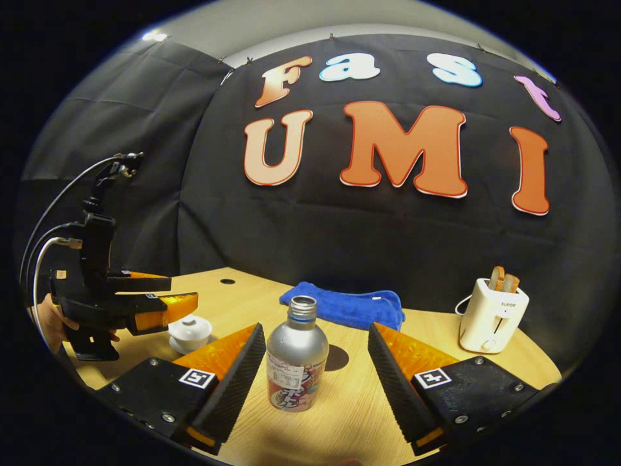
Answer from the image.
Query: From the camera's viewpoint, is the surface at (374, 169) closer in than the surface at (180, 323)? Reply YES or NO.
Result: NO
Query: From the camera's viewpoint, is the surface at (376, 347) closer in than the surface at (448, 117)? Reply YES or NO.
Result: YES
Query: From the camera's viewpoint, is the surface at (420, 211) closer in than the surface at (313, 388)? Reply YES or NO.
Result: NO
